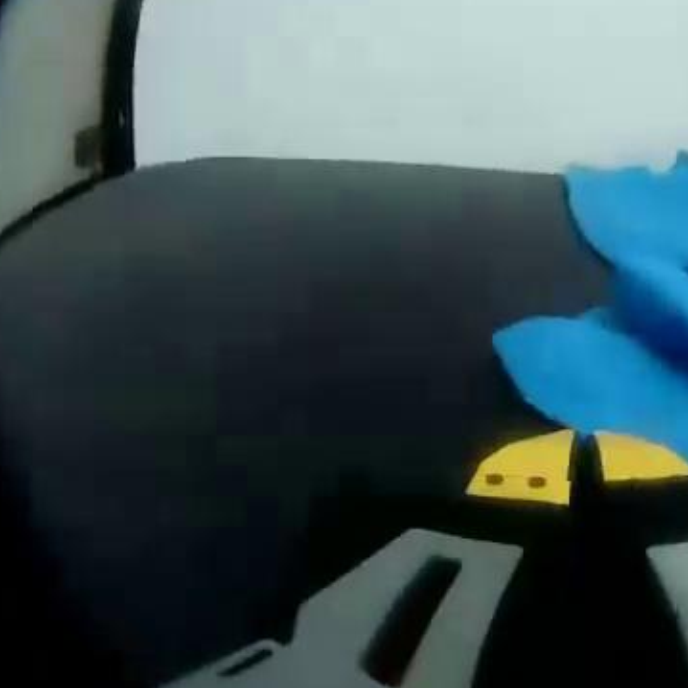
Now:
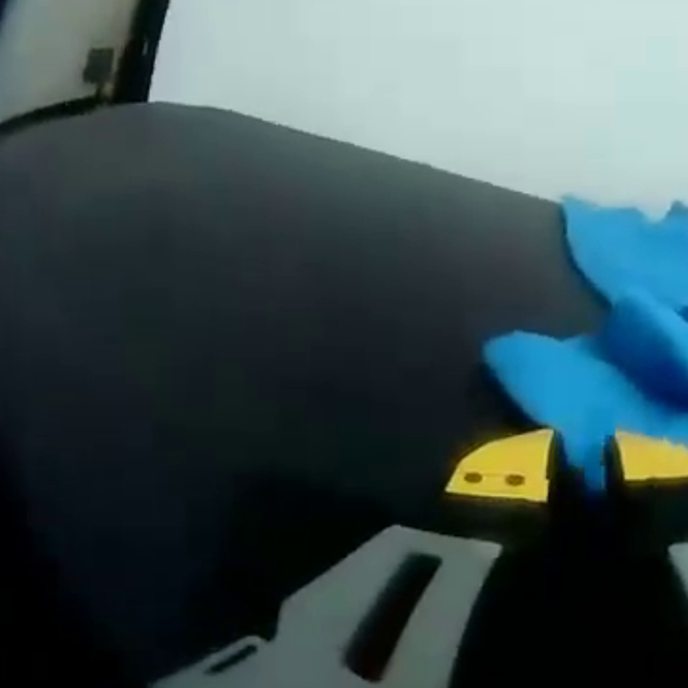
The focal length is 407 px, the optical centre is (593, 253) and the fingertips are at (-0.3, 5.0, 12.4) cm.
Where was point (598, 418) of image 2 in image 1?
[618, 399]
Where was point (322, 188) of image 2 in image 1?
[314, 213]
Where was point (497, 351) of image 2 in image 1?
[508, 341]
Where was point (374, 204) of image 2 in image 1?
[366, 217]
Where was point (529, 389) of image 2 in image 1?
[545, 377]
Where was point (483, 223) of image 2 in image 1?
[480, 212]
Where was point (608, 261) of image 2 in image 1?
[617, 227]
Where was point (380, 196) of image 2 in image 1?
[372, 208]
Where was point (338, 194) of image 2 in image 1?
[330, 216]
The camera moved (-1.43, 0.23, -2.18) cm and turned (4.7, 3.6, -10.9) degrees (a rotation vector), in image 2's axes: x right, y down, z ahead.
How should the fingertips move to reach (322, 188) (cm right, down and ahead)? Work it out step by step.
Same point in image 1: (314, 213)
Lens distortion: too large to triangulate
Estimated depth ≈ 26.2 cm
Right of the camera ≈ -21.0 cm
Down from the camera ≈ -5.0 cm
Offset = (right, down, depth) − fingertips = (-21.0, -5.0, 26.2) − (-0.3, 5.0, 12.4) = (-20.7, -10.0, 13.8) cm
Would closing now pinch that exact spot? no
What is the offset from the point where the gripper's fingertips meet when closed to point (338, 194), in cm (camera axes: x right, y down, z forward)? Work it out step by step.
Same point in image 1: (330, 216)
Lens distortion: too large to triangulate
Estimated depth ≈ 26.5 cm
Right of the camera ≈ -19.6 cm
Down from the camera ≈ -4.5 cm
Offset = (right, down, depth) − fingertips = (-19.6, -4.5, 26.5) − (-0.3, 5.0, 12.4) = (-19.3, -9.5, 14.1) cm
Would closing now pinch that exact spot? no
